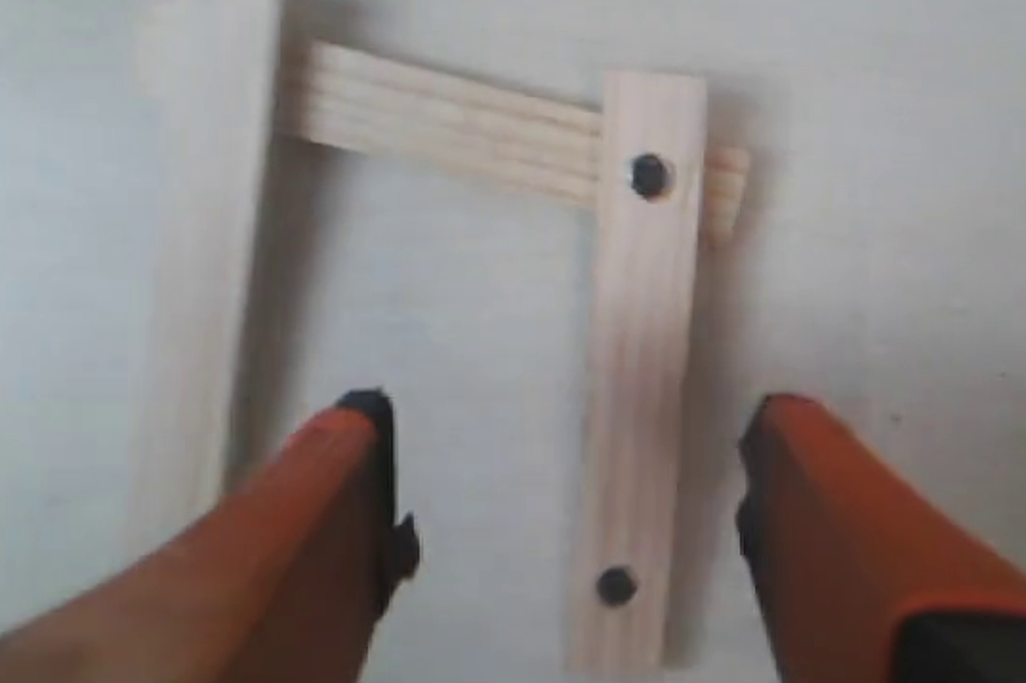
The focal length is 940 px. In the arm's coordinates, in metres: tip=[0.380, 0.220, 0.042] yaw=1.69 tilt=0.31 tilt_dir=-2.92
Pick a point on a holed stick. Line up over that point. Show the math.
Holed stick: pixel (643, 367)
Where the gripper would land: (584, 375)
Gap right in the image ≈ 0.010 m
Gap up in the image ≈ 0.002 m
Image right, in the arm's axes = (cos(yaw), sin(yaw)) = (cos(1.69), sin(1.69)) = (-0.119, 0.993)
Image up, in the arm's axes = (-sin(yaw), cos(yaw)) = (-0.993, -0.119)
Move = gap right · image right + gap up · image up = 0.010 · (-0.119, 0.993) + 0.002 · (-0.993, -0.119) = (-0.003, 0.010) m
Target = tip + move = (0.380, 0.220) + (-0.003, 0.010) = (0.377, 0.230) m
Length of the move = √((-0.003)² + 0.010²) = 0.010 m
Lined up already (within 0.02 m)? 0.010 < 0.02, so yes
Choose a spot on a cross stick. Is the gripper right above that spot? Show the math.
Cross stick: pixel (454, 123)
Where the gripper would land: (584, 375)
Gap right in the image ≈ -0.025 m
Gap up in the image ≈ 0.044 m
Image right, in the arm's axes = (cos(yaw), sin(yaw)) = (cos(1.69), sin(1.69)) = (-0.119, 0.993)
Image up, in the arm's axes = (-sin(yaw), cos(yaw)) = (-0.993, -0.119)
Move = gap right · image right + gap up · image up = -0.025 · (-0.119, 0.993) + 0.044 · (-0.993, -0.119) = (-0.041, -0.030) m
Target = tip + move = (0.380, 0.220) + (-0.041, -0.030) = (0.339, 0.190) m
Length of the move = √((-0.041)² + (-0.030)²) = 0.051 m
Lined up (within 0.02 m)? 0.051 ≥ 0.02, so no
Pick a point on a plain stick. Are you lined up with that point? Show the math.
Plain stick: pixel (206, 231)
Where the gripper would land: (584, 375)
Gap right in the image ≈ -0.068 m
Gap up in the image ≈ 0.024 m
Image right, in the arm's axes = (cos(yaw), sin(yaw)) = (cos(1.69), sin(1.69)) = (-0.119, 0.993)
Image up, in the arm's axes = (-sin(yaw), cos(yaw)) = (-0.993, -0.119)
Move = gap right · image right + gap up · image up = -0.068 · (-0.119, 0.993) + 0.024 · (-0.993, -0.119) = (-0.016, -0.070) m
Target = tip + move = (0.380, 0.220) + (-0.016, -0.070) = (0.364, 0.150) m
Length of the move = √((-0.016)² + (-0.070)²) = 0.072 m
Lined up (within 0.02 m)? 0.072 ≥ 0.02, so no
